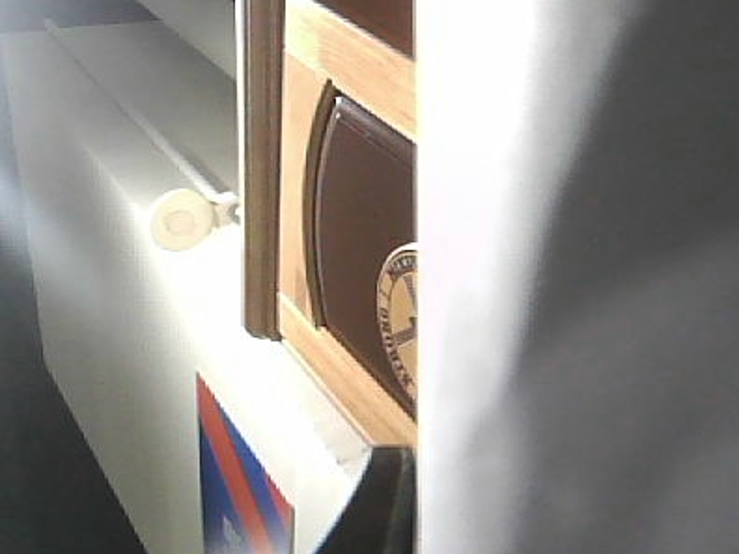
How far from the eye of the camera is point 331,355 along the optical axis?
0.883 metres

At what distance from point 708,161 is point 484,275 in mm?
24

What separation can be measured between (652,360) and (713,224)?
0.037 ft

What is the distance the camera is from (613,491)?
73 mm

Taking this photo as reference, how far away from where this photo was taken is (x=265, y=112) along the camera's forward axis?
0.889m

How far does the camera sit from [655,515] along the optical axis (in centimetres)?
7.1

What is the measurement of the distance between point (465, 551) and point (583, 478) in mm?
16

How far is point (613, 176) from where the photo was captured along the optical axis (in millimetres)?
73

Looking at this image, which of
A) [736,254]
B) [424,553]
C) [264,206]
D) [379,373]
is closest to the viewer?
[736,254]

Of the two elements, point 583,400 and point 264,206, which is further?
point 264,206

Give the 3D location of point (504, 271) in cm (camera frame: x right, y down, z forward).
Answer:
(1.2, -0.1, 8.3)

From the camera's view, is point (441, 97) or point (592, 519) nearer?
point (592, 519)

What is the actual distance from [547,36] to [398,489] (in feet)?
0.174

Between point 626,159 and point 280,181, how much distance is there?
846mm

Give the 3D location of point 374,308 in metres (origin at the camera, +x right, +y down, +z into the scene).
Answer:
(0.005, 0.027, 0.800)

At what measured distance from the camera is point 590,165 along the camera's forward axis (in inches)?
2.94

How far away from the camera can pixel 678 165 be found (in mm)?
70

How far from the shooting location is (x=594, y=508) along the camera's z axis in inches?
2.92

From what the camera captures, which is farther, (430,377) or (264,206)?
(264,206)

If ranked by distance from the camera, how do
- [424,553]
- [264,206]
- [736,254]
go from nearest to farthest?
[736,254] → [424,553] → [264,206]

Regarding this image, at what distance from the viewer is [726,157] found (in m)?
0.067

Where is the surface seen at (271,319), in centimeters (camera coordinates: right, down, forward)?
(-10.1, 4.4, 96.6)
